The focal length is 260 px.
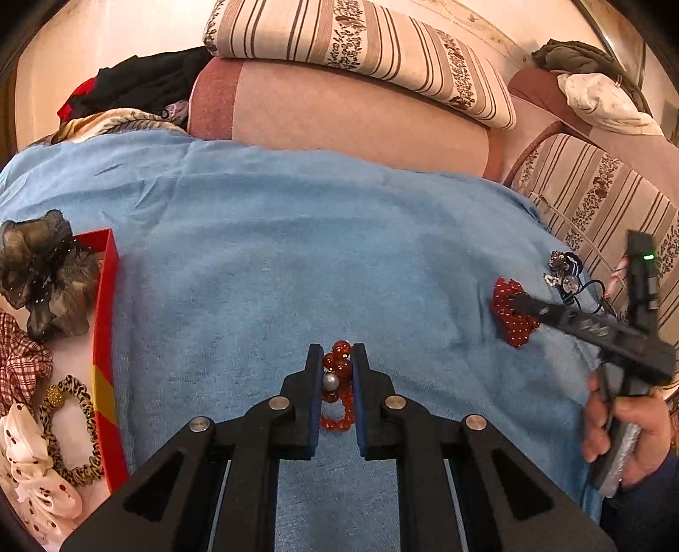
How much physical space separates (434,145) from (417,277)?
44.4cm

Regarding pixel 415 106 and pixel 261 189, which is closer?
pixel 261 189

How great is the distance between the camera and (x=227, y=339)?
156 millimetres

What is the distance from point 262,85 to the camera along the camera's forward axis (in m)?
0.370

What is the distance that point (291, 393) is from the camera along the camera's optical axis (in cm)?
8.4

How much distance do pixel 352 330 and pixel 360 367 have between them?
9.1 cm

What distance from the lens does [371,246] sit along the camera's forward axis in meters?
0.257

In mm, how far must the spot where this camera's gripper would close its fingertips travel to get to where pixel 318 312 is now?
65

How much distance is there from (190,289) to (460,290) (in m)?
0.251

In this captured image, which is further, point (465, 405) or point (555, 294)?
point (555, 294)

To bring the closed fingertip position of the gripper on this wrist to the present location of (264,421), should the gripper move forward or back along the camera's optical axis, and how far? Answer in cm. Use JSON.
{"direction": "back", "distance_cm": 6.3}

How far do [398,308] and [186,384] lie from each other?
16.9cm

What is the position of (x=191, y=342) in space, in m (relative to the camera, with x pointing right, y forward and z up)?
(-0.094, 0.146, -0.037)

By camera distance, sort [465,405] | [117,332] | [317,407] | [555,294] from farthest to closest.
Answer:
[555,294] > [465,405] > [117,332] > [317,407]

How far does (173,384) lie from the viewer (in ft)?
0.406

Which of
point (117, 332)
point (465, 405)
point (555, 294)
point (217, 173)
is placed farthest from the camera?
point (555, 294)

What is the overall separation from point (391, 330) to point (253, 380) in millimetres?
109

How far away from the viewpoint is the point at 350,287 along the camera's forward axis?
0.216 m

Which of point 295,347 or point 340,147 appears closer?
point 295,347

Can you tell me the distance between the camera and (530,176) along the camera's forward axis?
559mm

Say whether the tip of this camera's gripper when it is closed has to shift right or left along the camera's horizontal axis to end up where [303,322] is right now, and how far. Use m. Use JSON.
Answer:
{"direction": "left", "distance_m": 0.024}

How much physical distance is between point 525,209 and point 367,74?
0.527 metres

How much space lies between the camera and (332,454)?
0.405 feet

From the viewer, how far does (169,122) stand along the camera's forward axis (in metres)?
0.370

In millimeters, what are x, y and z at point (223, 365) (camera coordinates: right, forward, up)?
(-70, 144, -50)

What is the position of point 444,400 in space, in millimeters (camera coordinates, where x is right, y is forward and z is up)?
(76, 163, -83)

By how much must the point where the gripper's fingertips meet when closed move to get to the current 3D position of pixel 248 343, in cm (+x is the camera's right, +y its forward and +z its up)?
(-5.7, 2.9, -0.4)
